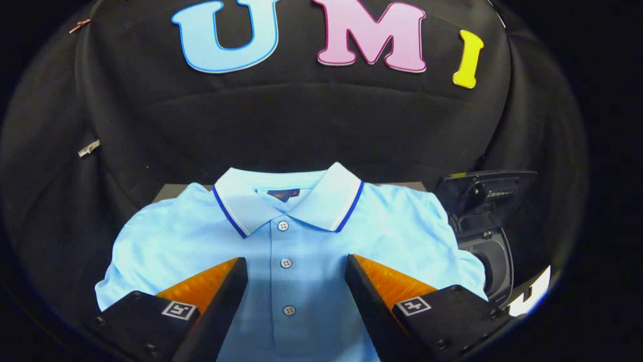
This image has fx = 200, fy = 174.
Which object, the matte black cloth wall at (291, 120) or pixel (375, 264), has more distance to the camera? Reply in plain English.
=> It's the matte black cloth wall at (291, 120).
How much farther into the scene does pixel (280, 106) lie than pixel (296, 304)? Reply in plain English.
=> Roughly 454 mm farther from the camera.
Is pixel (449, 251) located more distant from the camera compared to pixel (337, 77)? (Y/N)
=> N
Compute the norm of the vector from the matte black cloth wall at (291, 120) to pixel (337, 77). Reply in plain English.
=> It's about 215 mm.
which of pixel (220, 159) and pixel (337, 189) does the camera see from farther away
Reply in plain English.
=> The more distant is pixel (220, 159).
